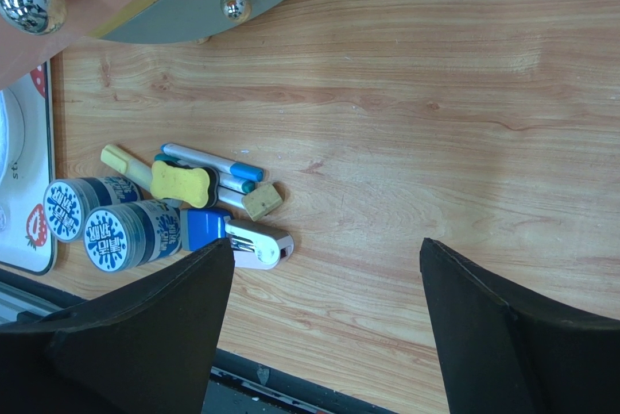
Does nudging the yellow eraser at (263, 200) on its right side, as the camera sees it, move it farther or closer, relative to the chrome knob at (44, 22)? closer
For 'the gripper does not have the chrome knob on its ___ side' to be inaccurate in the camera view, which word goes in the blank, left or right? left
With fake shallow focus locked on the nearest part of the scene, which of the chrome knob or the yellow eraser would look crisper? the chrome knob
If I tell the robot to shift its gripper rightward in the camera frame, will that help it reach the yellow eraser? no
